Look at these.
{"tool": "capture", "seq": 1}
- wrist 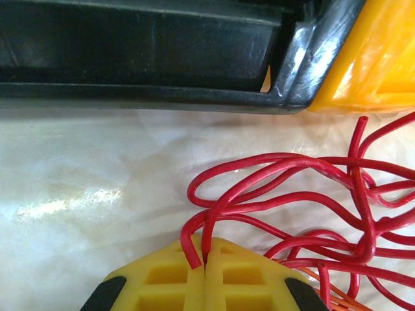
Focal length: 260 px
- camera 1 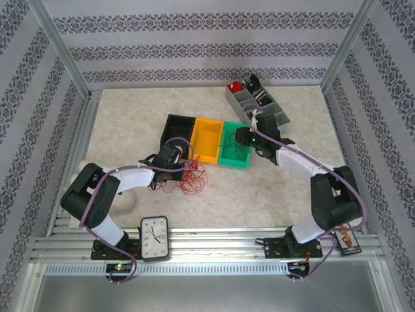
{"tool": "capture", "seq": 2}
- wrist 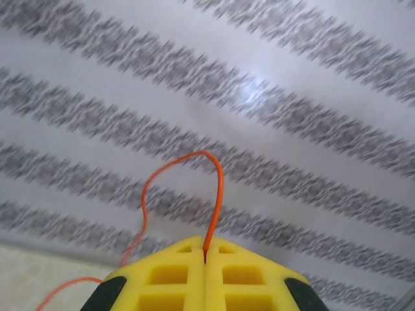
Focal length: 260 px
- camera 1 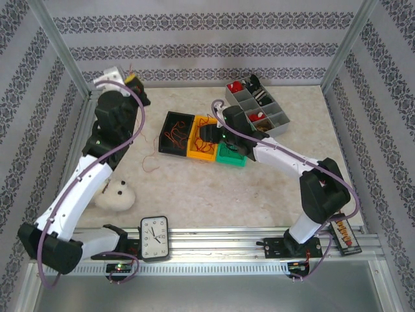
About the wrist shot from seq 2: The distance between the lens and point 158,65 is 43 centimeters.
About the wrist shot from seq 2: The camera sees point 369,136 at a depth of 52 centimeters.
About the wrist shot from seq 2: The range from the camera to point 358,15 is 42 centimeters.
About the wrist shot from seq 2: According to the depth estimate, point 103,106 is 45 centimeters from the camera.
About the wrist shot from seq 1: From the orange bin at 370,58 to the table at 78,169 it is 9 centimeters.
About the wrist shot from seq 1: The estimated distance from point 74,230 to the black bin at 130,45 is 7 centimeters.
